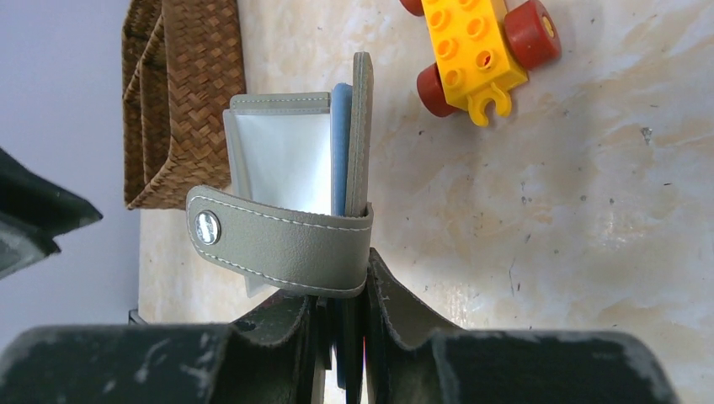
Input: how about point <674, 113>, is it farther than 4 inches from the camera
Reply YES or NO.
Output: YES.
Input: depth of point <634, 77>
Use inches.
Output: Depth: 5.5 inches.
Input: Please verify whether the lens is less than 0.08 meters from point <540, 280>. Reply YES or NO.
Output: NO.
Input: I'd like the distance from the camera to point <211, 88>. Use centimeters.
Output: Close to 35.4 centimeters.
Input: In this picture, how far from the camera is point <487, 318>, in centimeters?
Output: 18.2 centimeters.
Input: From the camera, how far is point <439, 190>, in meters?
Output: 0.205 meters, roughly.
